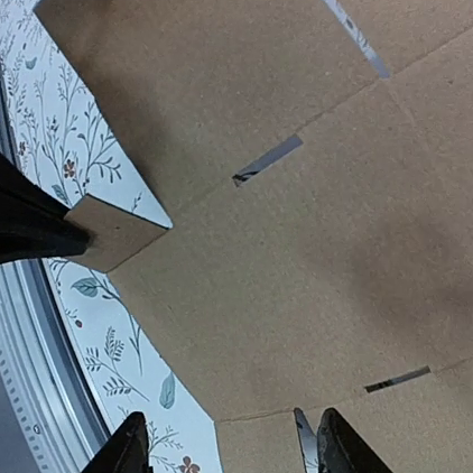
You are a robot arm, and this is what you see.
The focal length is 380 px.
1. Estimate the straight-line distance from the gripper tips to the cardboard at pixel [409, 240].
The fingertips are 0.087 m from the cardboard at pixel [409, 240].
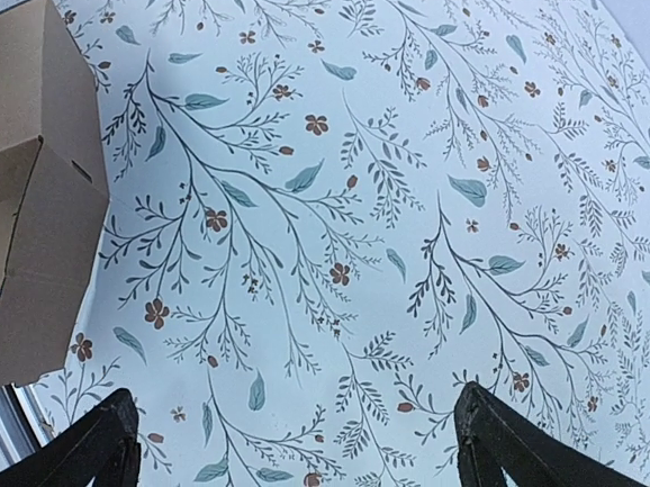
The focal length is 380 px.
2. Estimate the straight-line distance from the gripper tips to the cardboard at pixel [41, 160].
The fingertips are 0.152 m from the cardboard at pixel [41, 160].
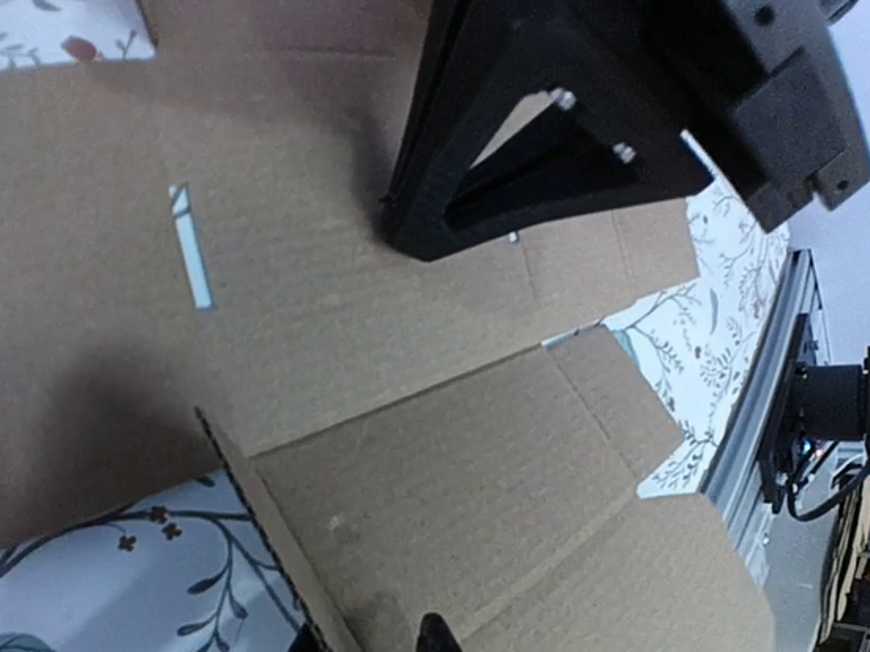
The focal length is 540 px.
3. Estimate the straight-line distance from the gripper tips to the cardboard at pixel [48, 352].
The fingertips are 0.087 m from the cardboard at pixel [48, 352].
